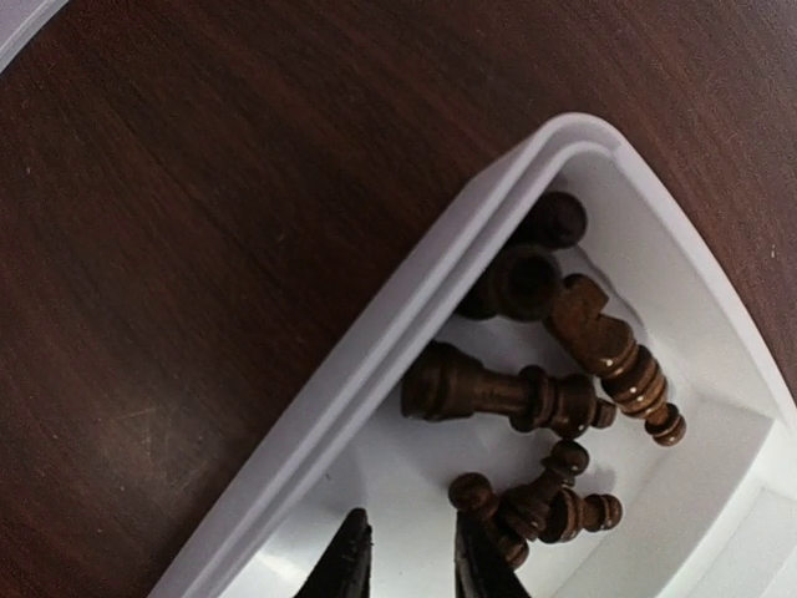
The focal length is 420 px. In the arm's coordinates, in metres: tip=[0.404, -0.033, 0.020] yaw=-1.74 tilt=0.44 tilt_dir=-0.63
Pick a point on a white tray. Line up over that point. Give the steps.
White tray: at (706, 501)
Spot straight below the gripper: (407, 512)
Error right in the picture ≈ 0.083 m
Error up in the picture ≈ -0.001 m
Picture right, in the arm's axes = (cos(yaw), sin(yaw)) = (cos(-1.74), sin(-1.74)) = (-0.168, -0.986)
Picture up, in the arm's axes = (-sin(yaw), cos(yaw)) = (0.986, -0.168)
Move = error right · picture right + error up · picture up = 0.083 · (-0.168, -0.986) + (-0.001) · (0.986, -0.168) = (-0.015, -0.082) m
New position = tip + move = (0.404, -0.033) + (-0.015, -0.082) = (0.389, -0.115) m
Distance to move = √((-0.015)² + (-0.082)²) = 0.083 m
Lined up to begin with (within 0.02 m)? 0.083 ≥ 0.02, so no
